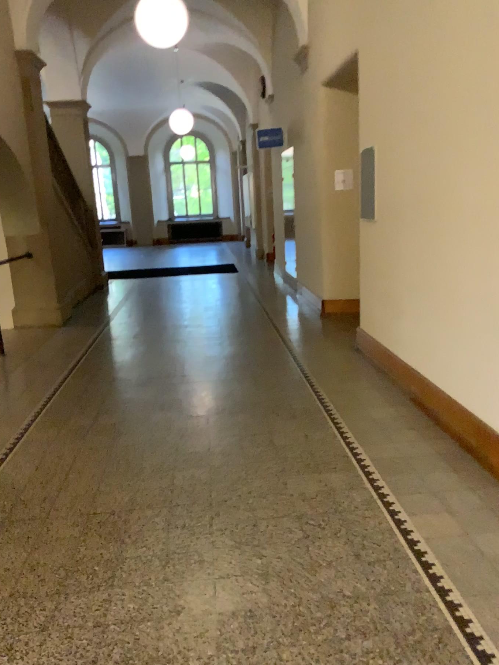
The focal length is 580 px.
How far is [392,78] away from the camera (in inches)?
165

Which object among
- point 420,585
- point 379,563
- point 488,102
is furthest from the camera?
point 488,102

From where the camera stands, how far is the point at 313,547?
2.47 m

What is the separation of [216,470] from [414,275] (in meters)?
1.94

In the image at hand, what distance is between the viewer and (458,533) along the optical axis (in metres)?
2.52

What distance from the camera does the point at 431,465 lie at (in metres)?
3.14

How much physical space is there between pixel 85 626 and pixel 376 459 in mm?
1771

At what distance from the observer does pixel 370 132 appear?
16.2ft

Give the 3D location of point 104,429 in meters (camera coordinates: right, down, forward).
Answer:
(-0.97, 0.65, 3.88)

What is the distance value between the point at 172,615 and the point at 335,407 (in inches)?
86.8

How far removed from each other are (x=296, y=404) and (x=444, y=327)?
1.19m

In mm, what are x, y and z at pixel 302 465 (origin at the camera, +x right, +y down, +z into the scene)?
(294, 740, 3229)

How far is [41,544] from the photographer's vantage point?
8.47 feet

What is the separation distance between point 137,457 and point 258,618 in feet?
5.16

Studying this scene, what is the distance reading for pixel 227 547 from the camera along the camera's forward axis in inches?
98.6

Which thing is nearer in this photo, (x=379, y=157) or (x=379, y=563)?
(x=379, y=563)

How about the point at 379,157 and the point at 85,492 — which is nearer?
the point at 85,492

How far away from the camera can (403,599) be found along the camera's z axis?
2123 millimetres

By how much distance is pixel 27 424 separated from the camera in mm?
4013

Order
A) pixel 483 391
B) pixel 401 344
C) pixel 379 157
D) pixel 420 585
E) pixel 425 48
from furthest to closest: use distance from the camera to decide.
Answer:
1. pixel 379 157
2. pixel 401 344
3. pixel 425 48
4. pixel 483 391
5. pixel 420 585

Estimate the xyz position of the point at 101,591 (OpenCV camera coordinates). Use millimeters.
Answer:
(-572, 1002, 2248)

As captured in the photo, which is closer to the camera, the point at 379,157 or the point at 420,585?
the point at 420,585

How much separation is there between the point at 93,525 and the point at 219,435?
45.7 inches
